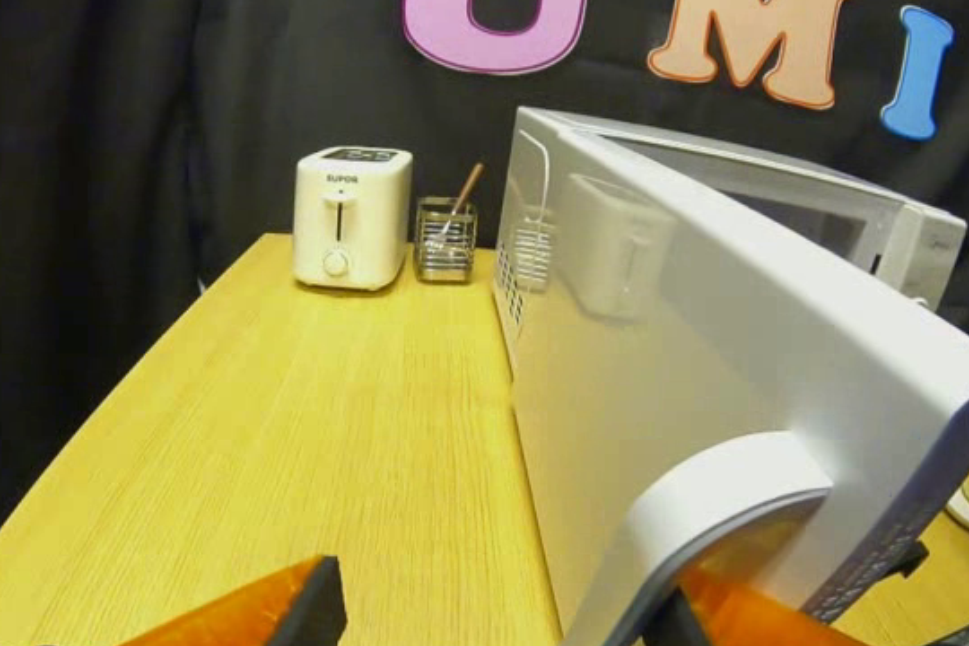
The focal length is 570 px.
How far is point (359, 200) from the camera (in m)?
0.58
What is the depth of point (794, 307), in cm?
12.8
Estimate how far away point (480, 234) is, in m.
0.83
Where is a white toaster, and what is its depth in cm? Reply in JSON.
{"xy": [350, 205], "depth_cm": 58.3}
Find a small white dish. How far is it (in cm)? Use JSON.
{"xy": [957, 505], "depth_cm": 34.5}
